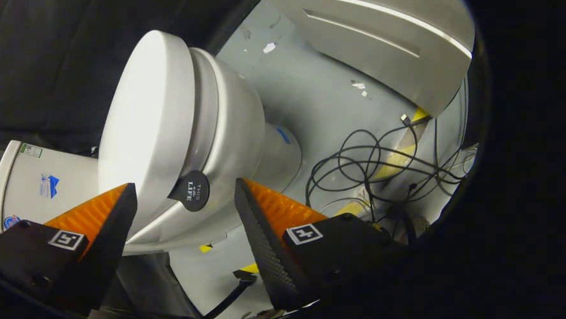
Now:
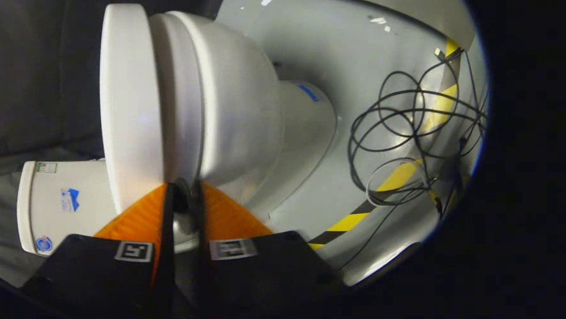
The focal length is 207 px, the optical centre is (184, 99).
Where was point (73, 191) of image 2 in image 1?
[53, 179]
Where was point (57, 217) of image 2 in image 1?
[30, 200]
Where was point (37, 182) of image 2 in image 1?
[19, 162]
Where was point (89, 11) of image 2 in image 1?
[109, 17]
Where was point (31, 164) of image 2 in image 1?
[17, 144]
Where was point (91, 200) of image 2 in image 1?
[68, 191]
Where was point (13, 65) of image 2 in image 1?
[21, 45]
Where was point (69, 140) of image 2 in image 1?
[47, 130]
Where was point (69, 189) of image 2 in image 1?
[49, 176]
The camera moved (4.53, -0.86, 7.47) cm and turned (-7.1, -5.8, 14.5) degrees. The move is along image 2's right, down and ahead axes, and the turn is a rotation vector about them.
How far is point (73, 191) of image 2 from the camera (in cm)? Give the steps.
Match in image 1: (53, 179)
Lens distortion: too large to triangulate
Depth ≈ 45.6 cm
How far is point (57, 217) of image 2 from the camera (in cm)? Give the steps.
Match in image 1: (30, 200)
Lens distortion: too large to triangulate
Depth ≈ 36.4 cm
